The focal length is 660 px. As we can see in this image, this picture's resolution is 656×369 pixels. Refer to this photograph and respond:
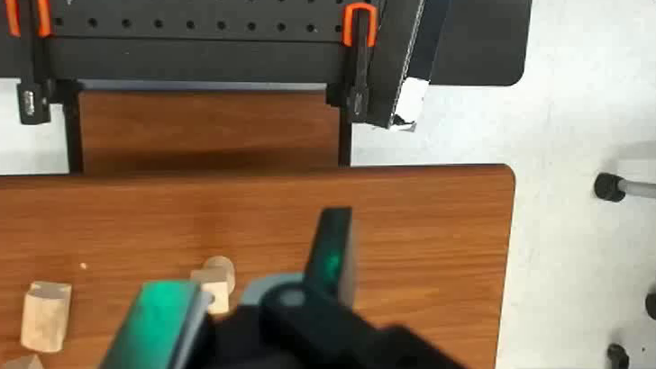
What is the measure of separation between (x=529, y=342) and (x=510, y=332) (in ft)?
0.21

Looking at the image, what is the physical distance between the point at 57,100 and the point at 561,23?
1.10 metres

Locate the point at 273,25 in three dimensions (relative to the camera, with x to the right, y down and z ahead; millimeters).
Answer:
(-46, -137, 575)

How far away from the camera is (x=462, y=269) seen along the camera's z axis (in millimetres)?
678

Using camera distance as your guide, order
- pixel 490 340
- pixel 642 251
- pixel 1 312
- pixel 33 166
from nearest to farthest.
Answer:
pixel 1 312, pixel 490 340, pixel 33 166, pixel 642 251

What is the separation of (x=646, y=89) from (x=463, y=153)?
465mm

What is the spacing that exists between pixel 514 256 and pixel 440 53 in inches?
40.66

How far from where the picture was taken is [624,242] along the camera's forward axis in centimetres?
157.0

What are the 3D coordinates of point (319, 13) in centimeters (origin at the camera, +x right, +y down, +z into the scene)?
(-0.7, -15.0, 57.7)

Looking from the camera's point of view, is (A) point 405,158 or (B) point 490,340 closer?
(B) point 490,340

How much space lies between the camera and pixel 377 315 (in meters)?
0.68

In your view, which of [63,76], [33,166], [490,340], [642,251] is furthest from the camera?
[642,251]

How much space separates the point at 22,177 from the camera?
606 millimetres

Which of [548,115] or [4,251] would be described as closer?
[4,251]

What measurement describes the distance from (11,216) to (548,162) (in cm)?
116.0

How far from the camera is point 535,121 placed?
143.1 cm

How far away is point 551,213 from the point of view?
1.52 metres

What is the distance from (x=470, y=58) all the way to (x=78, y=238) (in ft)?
1.27

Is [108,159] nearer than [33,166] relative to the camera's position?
Yes

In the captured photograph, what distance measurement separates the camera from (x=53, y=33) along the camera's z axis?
0.56m

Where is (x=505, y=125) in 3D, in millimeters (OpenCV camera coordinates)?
(392, -131, 1425)

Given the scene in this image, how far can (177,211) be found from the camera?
2.030 ft

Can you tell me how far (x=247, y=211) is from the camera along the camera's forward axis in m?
0.63
